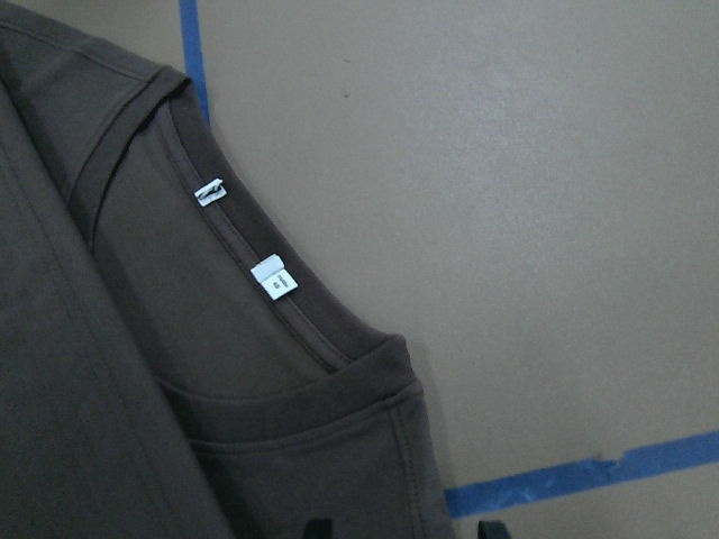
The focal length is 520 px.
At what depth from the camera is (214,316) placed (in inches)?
8.70

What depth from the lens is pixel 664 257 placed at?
20.9 cm

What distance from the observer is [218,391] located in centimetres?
20.9

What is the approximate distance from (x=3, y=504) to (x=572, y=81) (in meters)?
0.303

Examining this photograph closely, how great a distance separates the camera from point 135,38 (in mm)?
286

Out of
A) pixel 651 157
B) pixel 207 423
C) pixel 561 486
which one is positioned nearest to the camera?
pixel 561 486

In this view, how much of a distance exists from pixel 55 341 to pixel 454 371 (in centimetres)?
17.0

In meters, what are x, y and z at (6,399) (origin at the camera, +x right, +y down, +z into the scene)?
(-0.149, 0.055, 0.217)

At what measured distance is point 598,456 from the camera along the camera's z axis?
18.5 centimetres

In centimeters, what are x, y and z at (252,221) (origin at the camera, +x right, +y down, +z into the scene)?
(-4.9, -2.1, 23.5)

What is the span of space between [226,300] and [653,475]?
0.175m

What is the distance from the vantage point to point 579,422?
0.624ft

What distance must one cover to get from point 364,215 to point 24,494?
17.7 cm

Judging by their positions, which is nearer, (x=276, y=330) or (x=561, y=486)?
(x=561, y=486)

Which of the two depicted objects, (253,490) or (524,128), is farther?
(524,128)

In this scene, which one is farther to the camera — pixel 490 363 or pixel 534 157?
pixel 534 157

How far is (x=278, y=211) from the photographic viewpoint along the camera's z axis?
23.7 centimetres

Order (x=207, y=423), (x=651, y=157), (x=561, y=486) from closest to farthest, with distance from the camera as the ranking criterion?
(x=561, y=486) → (x=207, y=423) → (x=651, y=157)

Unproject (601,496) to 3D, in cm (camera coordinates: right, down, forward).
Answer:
(8.4, 8.0, 18.1)

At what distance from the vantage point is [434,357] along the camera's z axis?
0.205 metres

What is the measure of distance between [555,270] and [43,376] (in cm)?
21.9

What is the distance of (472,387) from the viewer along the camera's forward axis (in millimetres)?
199

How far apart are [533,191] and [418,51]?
0.312 feet
